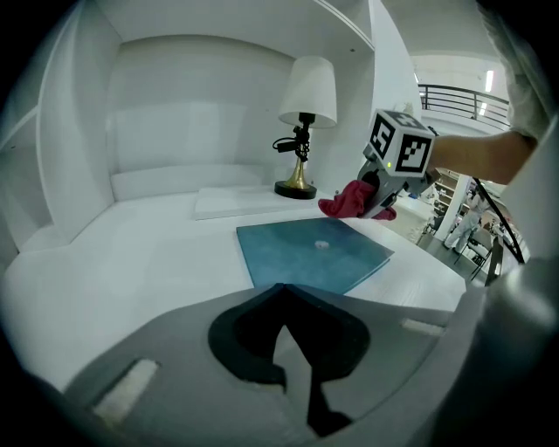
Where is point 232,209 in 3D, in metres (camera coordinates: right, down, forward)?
(-0.095, -0.025, 0.247)

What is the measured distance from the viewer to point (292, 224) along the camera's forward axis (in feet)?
0.744

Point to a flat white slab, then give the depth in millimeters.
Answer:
(231, 203), 270 millimeters

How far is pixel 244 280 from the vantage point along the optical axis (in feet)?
0.409

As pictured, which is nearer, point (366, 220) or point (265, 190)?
point (366, 220)

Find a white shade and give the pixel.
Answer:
[308,92]

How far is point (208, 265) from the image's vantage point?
13.3 centimetres

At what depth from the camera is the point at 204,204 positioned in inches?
9.83

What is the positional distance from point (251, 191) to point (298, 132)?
0.208 metres

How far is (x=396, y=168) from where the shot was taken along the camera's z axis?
0.423 feet

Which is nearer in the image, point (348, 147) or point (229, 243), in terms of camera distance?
point (229, 243)

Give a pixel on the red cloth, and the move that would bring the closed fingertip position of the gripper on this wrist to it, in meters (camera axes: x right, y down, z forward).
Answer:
[354,202], offset (0.124, -0.089, 0.111)

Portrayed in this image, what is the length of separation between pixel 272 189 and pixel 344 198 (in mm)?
246

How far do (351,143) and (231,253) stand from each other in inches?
16.62

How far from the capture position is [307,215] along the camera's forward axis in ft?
0.967

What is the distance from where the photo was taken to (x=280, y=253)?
0.517 feet

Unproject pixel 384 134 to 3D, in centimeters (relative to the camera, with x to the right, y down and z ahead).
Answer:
(13.3, -11.3, 12.5)

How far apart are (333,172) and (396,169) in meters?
0.300

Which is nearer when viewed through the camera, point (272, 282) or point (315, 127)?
point (272, 282)

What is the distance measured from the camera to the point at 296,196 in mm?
351
